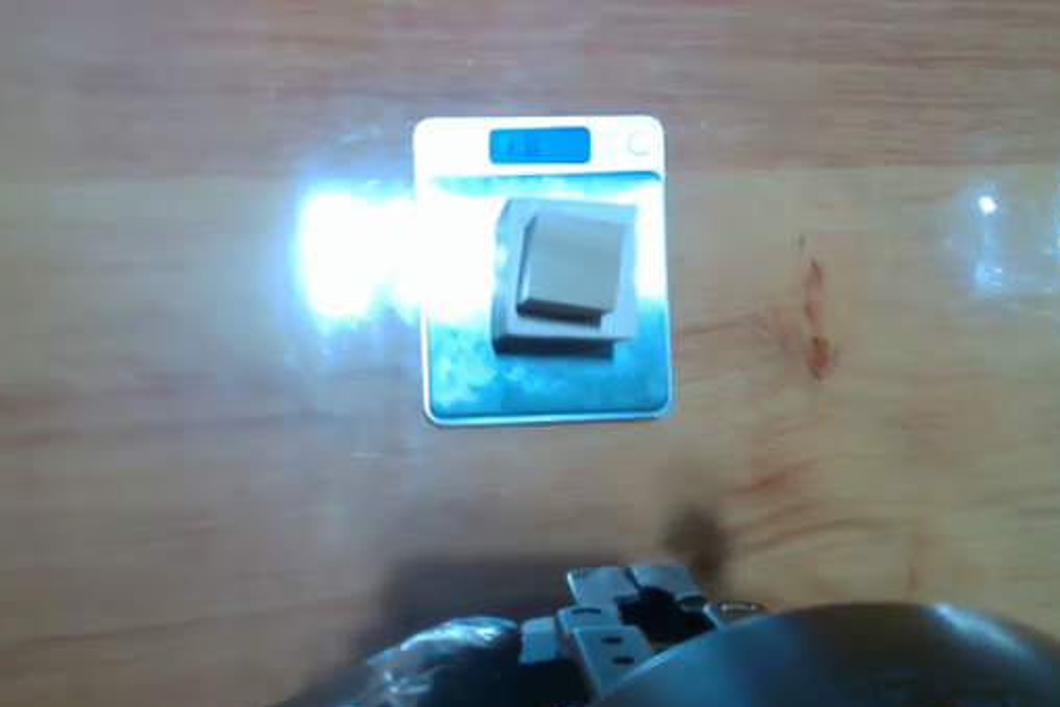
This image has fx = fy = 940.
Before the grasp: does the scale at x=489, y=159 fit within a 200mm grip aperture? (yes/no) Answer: yes
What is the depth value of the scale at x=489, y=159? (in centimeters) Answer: 39.5cm
